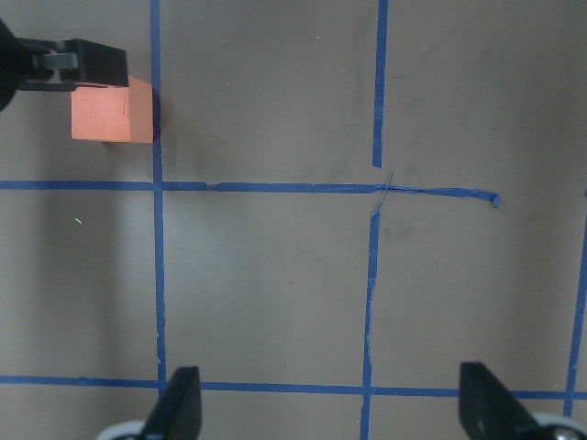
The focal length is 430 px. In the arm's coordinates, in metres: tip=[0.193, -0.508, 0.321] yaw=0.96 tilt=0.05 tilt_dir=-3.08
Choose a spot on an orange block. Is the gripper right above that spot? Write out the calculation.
Orange block: at (111, 114)
Where the gripper would land: (316, 249)
Gap right in the picture: about -0.198 m
Gap up in the picture: about 0.147 m
Picture right, in the arm's axes = (cos(yaw), sin(yaw)) = (cos(0.96), sin(0.96)) = (0.574, 0.819)
Picture up, in the arm's axes = (-sin(yaw), cos(yaw)) = (-0.819, 0.574)
Move = gap right * picture right + gap up * picture up = -0.198 * (0.574, 0.819) + 0.147 * (-0.819, 0.574) = (-0.234, -0.078) m
New position = tip + move = (0.193, -0.508) + (-0.234, -0.078) = (-0.041, -0.586) m
Distance to move = sqrt((-0.234)^2 + (-0.078)^2) = 0.247 m
Lined up (within 0.02 m)? 0.247 >= 0.02, so no
